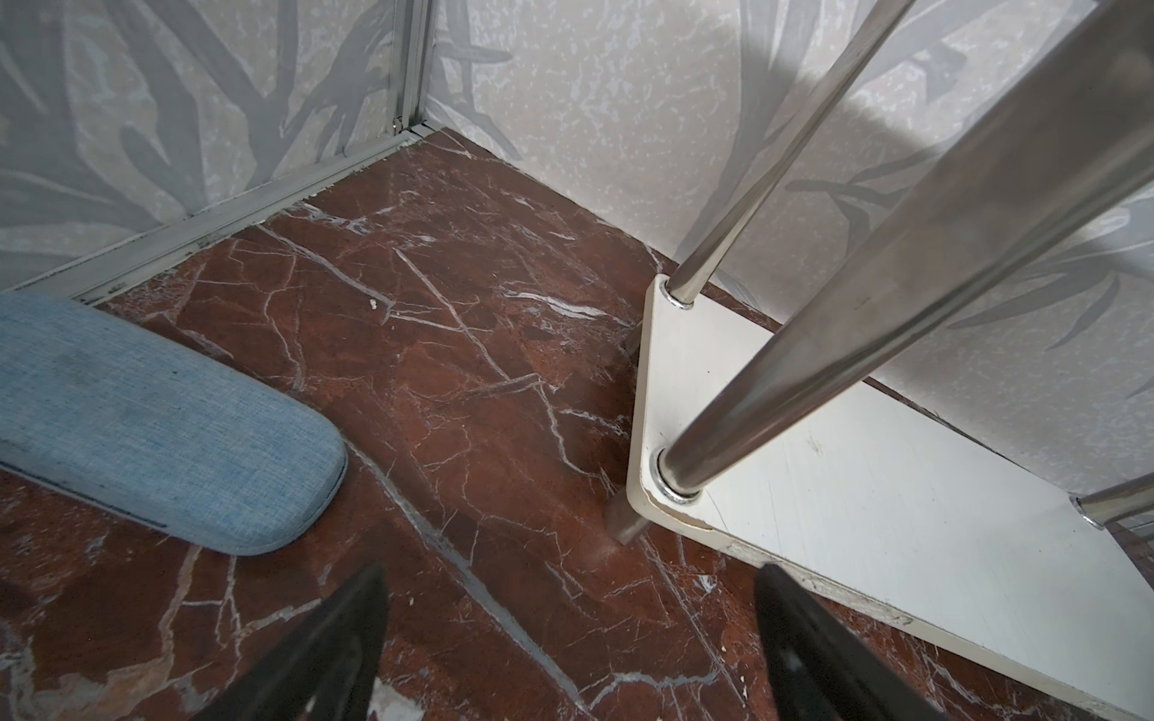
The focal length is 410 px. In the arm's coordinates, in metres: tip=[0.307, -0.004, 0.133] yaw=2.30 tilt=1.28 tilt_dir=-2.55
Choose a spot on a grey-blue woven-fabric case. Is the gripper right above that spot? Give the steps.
Grey-blue woven-fabric case: at (138, 426)
Spot straight below the gripper: (452, 687)
Gap right in the image ≈ -0.142 m
Gap up in the image ≈ 0.065 m
Image right, in the arm's axes = (cos(yaw), sin(yaw)) = (cos(2.30), sin(2.30)) = (-0.666, 0.746)
Image up, in the arm's axes = (-sin(yaw), cos(yaw)) = (-0.746, -0.666)
Move = gap right · image right + gap up · image up = -0.142 · (-0.666, 0.746) + 0.065 · (-0.746, -0.666) = (0.046, -0.149) m
New position = tip + move = (0.307, -0.004) + (0.046, -0.149) = (0.353, -0.153) m
Distance to move = √(0.046² + (-0.149)²) = 0.156 m
Lined up (within 0.02 m)? 0.156 ≥ 0.02, so no
